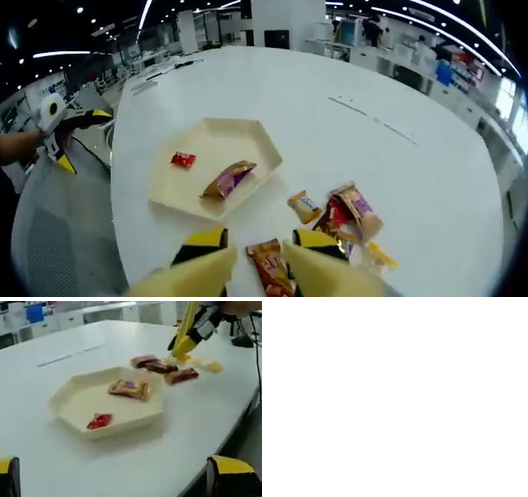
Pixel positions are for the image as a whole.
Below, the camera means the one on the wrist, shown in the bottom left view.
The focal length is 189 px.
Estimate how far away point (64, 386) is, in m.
0.373
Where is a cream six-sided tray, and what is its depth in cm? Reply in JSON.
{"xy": [78, 394], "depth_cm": 39.1}
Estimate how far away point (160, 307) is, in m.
3.971
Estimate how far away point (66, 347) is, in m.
0.798
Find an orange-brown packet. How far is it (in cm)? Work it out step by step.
Pixel: (129, 389)
Opposite edges: (111, 385), (149, 392)
Size in pixels = sqrt((149 - 111)**2 + (392 - 385)**2) = 39 px
Real size ~ 7.9 cm
Distance from the camera = focal length * real size / size in pixels = 189 * 7.9 / 39 = 38.3 cm
